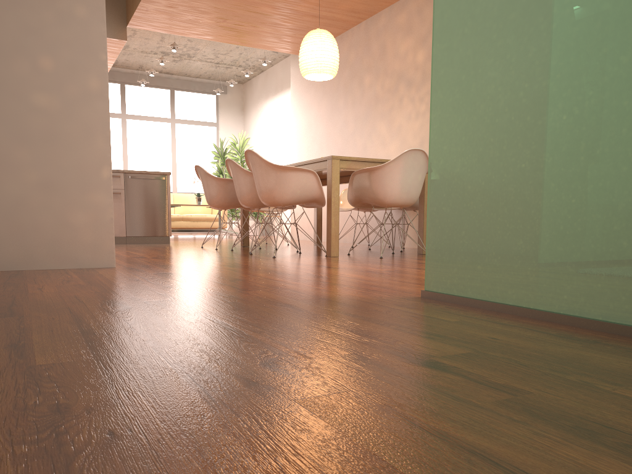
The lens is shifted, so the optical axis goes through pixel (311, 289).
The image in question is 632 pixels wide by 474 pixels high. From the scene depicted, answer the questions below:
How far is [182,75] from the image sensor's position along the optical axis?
11708 millimetres

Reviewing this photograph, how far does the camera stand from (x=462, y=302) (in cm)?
188

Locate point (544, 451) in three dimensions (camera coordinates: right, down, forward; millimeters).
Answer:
(289, 201, 678)

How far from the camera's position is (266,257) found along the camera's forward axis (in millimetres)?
4337

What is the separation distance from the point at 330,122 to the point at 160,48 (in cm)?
424

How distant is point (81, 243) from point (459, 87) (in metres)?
2.36

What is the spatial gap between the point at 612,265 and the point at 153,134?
1149 centimetres

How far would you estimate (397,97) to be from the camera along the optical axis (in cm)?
632

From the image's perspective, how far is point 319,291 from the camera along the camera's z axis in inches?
87.8

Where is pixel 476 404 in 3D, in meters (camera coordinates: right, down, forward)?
(0.26, 0.18, 0.85)

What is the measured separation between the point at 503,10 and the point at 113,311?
5.01 feet

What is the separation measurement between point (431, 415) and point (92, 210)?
2934 millimetres

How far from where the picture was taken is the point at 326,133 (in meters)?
7.80

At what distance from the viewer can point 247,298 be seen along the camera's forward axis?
202 cm

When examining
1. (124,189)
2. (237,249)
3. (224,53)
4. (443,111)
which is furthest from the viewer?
(224,53)

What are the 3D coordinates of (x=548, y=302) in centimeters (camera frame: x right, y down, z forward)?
(69, 4, 158)

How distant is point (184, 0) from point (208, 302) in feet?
18.3

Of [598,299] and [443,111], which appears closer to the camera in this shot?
[598,299]

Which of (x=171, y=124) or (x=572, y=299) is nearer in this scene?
(x=572, y=299)

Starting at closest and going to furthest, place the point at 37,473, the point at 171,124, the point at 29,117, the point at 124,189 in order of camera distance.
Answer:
1. the point at 37,473
2. the point at 29,117
3. the point at 124,189
4. the point at 171,124

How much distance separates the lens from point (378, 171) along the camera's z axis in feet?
14.2

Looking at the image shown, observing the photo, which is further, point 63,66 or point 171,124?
point 171,124

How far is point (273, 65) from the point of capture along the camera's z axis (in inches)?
431
